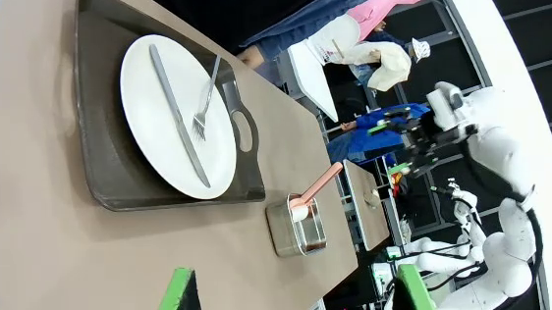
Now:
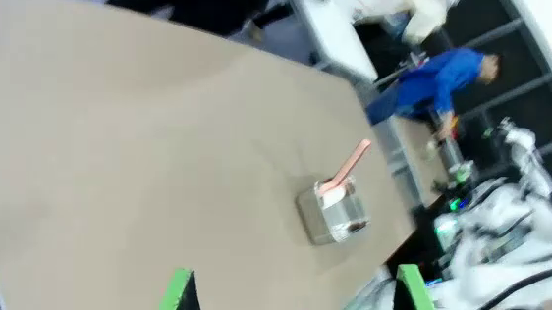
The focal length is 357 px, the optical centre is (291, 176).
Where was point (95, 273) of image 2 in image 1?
[85, 233]
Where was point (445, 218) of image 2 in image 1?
[383, 264]
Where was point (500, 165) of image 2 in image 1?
[435, 226]
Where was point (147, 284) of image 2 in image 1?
[133, 256]
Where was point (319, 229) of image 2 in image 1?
[286, 240]
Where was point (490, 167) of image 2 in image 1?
[425, 227]
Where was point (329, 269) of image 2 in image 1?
[289, 282]
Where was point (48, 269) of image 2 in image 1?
[40, 216]
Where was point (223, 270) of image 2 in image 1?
[201, 260]
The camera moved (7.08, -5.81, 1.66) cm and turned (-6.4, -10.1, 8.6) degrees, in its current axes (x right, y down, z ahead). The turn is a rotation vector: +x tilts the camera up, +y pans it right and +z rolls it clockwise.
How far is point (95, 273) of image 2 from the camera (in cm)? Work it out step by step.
Match in image 1: (85, 233)
Lens distortion: too large to triangulate
Estimated depth ~ 33.4 cm
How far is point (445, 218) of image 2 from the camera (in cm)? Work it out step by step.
Match in image 1: (383, 264)
Lens distortion: too large to triangulate
Estimated depth ~ 207.3 cm
